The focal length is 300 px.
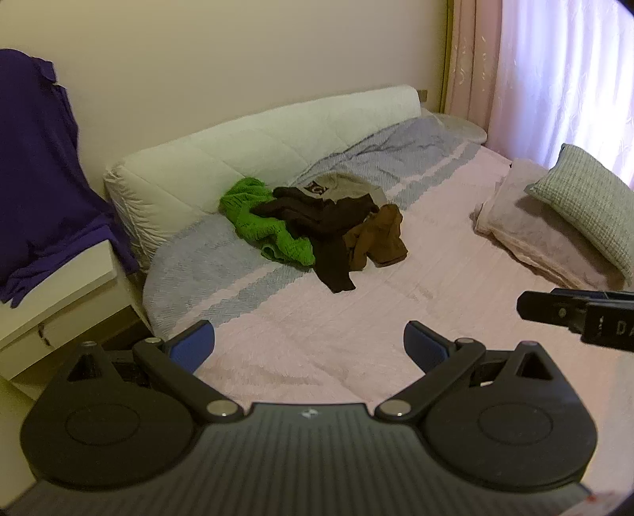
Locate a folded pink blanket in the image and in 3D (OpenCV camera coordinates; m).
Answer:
(527, 234), at (0.626, -0.066, 0.704)

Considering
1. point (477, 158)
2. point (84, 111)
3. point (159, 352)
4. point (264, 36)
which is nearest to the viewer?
point (159, 352)

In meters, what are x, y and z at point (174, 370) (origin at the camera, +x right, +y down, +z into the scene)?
(-0.040, 0.032, 0.075)

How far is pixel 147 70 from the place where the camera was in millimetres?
674

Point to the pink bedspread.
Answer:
(436, 278)

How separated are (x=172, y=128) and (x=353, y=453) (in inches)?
40.41

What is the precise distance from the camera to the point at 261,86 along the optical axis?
0.95 meters

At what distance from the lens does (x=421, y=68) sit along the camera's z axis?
1371 millimetres

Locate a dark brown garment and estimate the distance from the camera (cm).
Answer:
(325, 230), 76.9 cm

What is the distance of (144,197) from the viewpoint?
78.8cm

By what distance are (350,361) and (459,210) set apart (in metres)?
0.65

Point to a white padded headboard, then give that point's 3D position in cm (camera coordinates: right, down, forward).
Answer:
(258, 147), at (-18.2, -36.0, 91.6)

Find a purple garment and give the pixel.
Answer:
(36,159)

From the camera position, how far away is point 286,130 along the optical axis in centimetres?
95.5

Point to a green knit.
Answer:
[270,226]

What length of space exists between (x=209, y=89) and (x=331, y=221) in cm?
61.5

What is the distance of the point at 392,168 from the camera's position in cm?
106.6

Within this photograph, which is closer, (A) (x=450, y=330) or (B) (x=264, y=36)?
(A) (x=450, y=330)

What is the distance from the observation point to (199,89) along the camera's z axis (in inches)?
32.30

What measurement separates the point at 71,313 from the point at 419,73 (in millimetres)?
1926

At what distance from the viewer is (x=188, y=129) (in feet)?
2.86

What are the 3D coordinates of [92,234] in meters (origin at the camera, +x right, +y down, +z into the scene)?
(-0.697, -0.071, 0.743)

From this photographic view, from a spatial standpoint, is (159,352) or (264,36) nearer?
(159,352)
